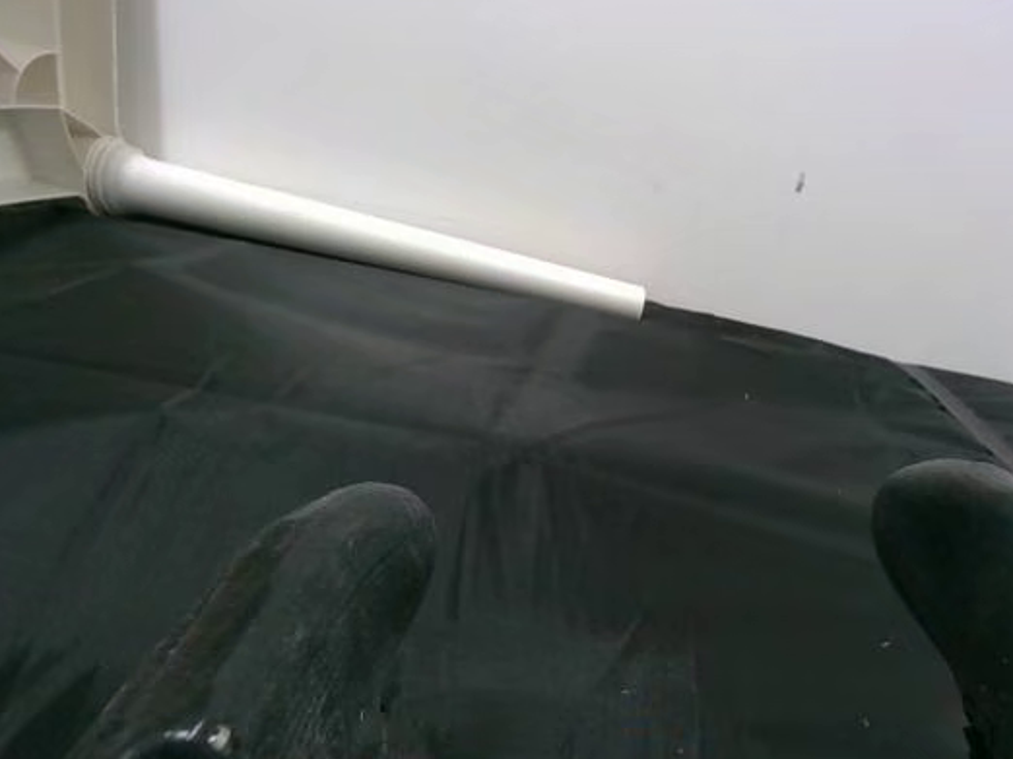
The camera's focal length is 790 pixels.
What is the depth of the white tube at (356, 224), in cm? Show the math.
Real size ≈ 31.3 cm
Edge pixels: (86, 171), (558, 264)
Size in pixels = √((558 − 86)² + (264 − 171)²) = 481 px
Distance from the camera = focal length × real size ÷ size in pixels = 790 × 31.3 ÷ 481 = 51.4 cm
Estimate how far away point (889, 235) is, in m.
0.591
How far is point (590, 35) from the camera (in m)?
0.546
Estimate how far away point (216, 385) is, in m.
0.332
